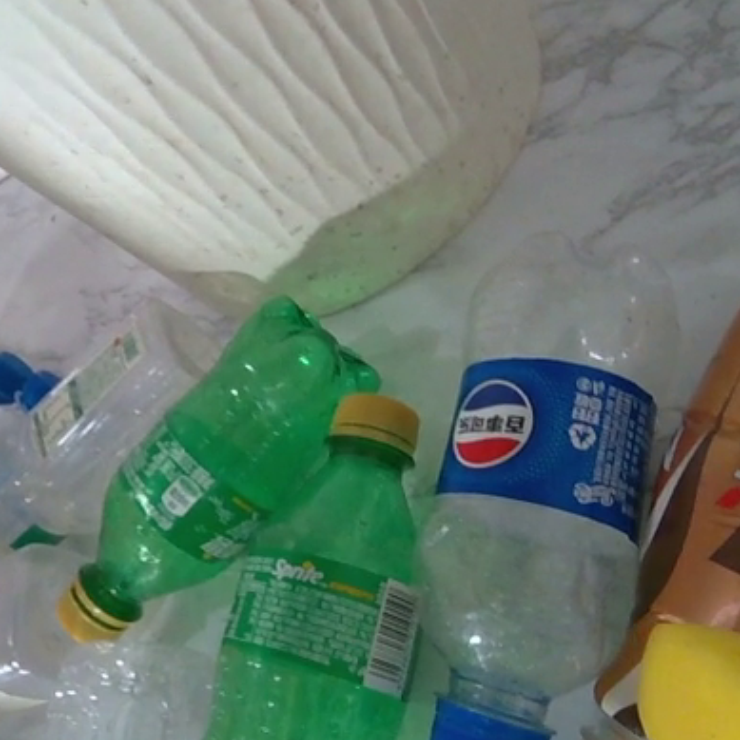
If the Pepsi bottle at 550,482 is towed to the right on screen, is it being pulled toward the Sprite bottle at 309,643?
Answer:
no
If something is placed just left of the Sprite bottle at 309,643 in the picture, is it on the side of the Sprite bottle at 309,643 that faces the Pepsi bottle at 550,482?
Answer:
no
